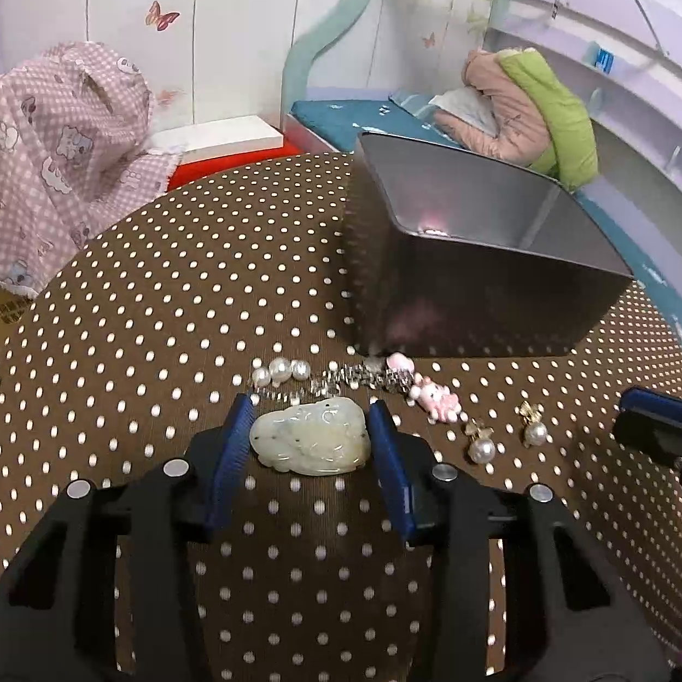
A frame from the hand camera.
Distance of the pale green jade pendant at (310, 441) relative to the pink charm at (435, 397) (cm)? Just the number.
5.8

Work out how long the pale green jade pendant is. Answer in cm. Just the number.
4.0

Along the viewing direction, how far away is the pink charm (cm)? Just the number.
13.3

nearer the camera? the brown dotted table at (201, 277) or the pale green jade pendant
pale green jade pendant

